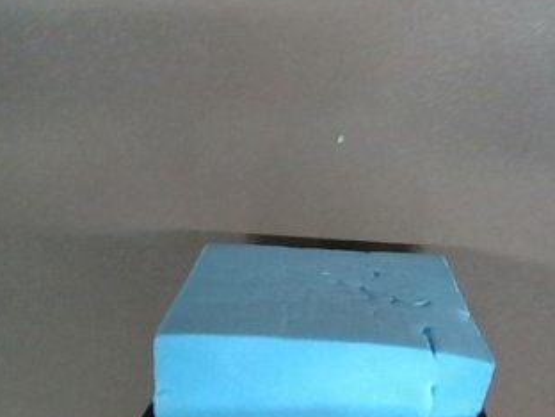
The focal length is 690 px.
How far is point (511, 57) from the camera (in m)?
0.185
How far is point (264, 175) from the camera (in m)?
0.190
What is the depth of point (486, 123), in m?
0.188
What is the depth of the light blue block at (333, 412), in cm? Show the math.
Physical size ≈ 5.9 cm
Endpoints: (155, 412), (477, 412)
Size in the image = 477 - 155 = 322 px
Depth = focal length · physical size / size in the image = 690 · 5.9 / 322 = 12.6 cm
